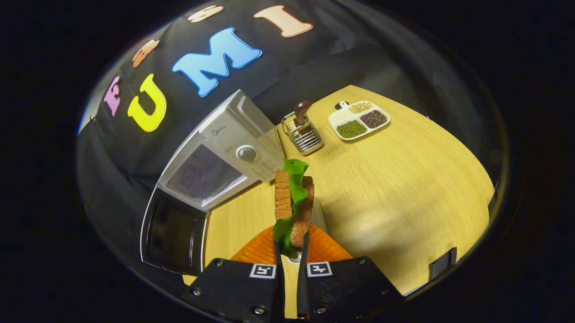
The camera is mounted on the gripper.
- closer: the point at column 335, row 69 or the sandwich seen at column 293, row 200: sandwich seen at column 293, row 200
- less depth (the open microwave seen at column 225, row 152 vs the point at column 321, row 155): open microwave seen at column 225, row 152
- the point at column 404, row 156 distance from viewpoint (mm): 219
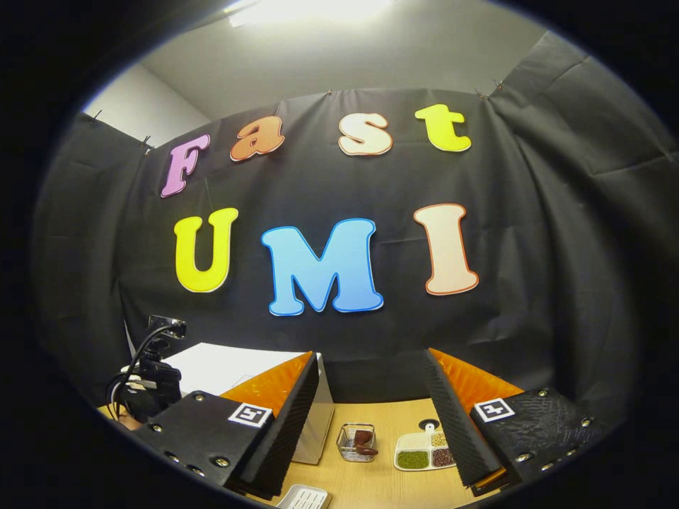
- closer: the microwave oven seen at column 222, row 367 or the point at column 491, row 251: microwave oven seen at column 222, row 367
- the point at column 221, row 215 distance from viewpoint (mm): 696
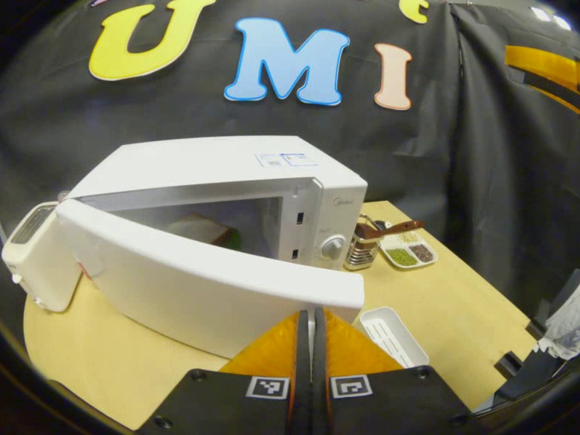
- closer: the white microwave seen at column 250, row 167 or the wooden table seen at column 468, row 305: white microwave
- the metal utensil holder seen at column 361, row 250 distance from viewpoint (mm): 490
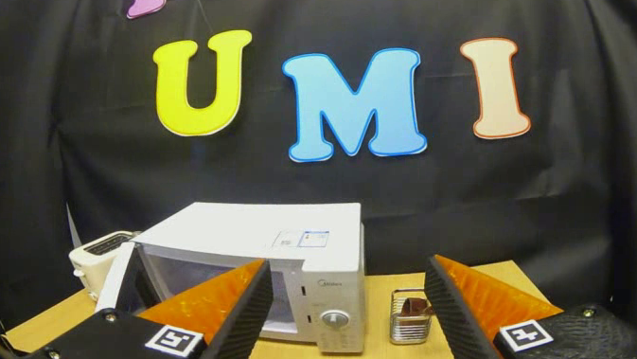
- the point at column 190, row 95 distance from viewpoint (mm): 750
